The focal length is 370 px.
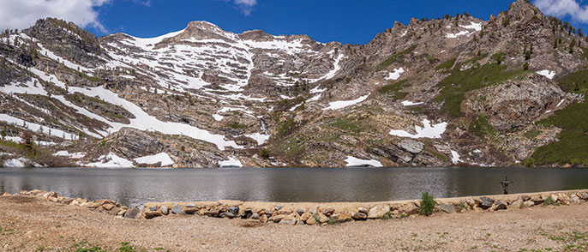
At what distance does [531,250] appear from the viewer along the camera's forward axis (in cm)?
1793

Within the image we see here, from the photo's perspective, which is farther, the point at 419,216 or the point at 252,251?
the point at 419,216

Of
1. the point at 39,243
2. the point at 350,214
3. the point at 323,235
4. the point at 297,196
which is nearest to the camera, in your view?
the point at 39,243

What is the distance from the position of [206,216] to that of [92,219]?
8.66 m

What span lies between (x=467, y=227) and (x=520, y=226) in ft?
11.9

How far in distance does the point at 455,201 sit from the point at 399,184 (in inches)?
1313

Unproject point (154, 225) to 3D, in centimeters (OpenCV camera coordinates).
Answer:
(-973, 711, 2675)

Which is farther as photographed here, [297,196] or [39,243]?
[297,196]

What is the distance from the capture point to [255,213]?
3138 centimetres

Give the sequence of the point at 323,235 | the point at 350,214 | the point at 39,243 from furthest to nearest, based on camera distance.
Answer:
the point at 350,214 → the point at 323,235 → the point at 39,243

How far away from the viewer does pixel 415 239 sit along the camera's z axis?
22.0m

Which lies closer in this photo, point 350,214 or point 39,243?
point 39,243

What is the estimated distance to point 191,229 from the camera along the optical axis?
26.0m

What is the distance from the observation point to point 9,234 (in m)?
19.7

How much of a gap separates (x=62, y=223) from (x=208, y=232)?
346 inches

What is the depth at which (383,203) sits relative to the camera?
31686mm

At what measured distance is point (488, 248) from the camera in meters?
19.1

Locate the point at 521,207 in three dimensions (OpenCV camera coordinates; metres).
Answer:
(21.04, 7.55, 32.61)

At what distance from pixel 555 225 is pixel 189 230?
2522 centimetres

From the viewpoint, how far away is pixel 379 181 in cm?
7333

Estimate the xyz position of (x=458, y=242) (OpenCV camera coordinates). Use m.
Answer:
(9.60, 6.81, 20.86)

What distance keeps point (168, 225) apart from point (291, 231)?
8880 millimetres

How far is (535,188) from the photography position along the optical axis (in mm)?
56301
